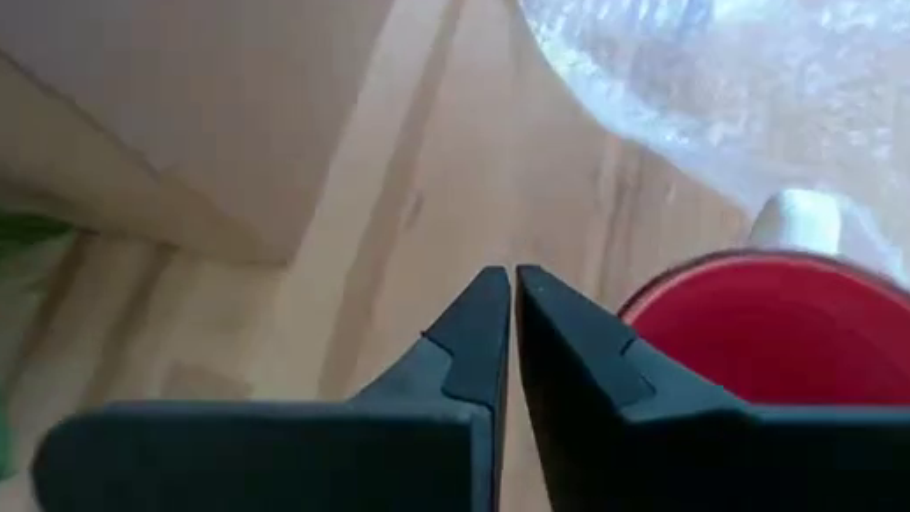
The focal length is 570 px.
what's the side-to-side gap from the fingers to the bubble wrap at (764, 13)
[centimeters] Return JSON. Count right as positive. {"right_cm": 14.7}
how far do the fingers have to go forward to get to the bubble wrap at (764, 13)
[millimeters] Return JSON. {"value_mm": 201}
